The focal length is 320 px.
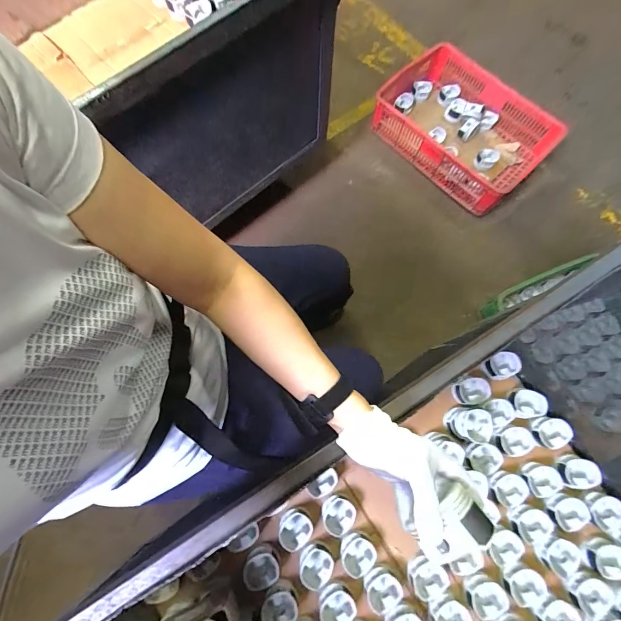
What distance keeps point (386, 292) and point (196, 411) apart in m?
1.012

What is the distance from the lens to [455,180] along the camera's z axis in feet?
3.929

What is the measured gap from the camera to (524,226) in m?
1.236

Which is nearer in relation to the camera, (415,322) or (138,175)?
(138,175)

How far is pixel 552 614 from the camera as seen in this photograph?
68.5cm

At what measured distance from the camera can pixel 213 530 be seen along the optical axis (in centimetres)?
35.9

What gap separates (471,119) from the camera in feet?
4.142

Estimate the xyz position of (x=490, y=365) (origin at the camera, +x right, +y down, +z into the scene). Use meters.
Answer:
(0.476, 0.145, 0.842)

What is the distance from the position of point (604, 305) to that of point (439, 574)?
960 millimetres

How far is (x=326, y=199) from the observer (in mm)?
1160

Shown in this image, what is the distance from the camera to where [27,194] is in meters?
0.198

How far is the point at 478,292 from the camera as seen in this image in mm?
1167

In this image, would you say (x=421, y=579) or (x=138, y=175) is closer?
(x=138, y=175)

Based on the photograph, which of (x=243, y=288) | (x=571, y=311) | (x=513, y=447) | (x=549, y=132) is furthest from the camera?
(x=549, y=132)

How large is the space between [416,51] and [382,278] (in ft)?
3.389

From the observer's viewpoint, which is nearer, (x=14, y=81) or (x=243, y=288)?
(x=14, y=81)

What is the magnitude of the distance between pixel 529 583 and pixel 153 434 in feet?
2.879

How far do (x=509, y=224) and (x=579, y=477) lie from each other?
0.892m

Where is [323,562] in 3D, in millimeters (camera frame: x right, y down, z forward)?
(30, 562, 708)

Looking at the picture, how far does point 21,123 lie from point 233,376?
37.1 cm

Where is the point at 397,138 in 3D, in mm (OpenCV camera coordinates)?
(348, -687, 1273)

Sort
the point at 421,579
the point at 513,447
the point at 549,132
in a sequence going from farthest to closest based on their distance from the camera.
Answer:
the point at 549,132
the point at 513,447
the point at 421,579

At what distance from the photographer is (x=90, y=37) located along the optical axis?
0.851 meters
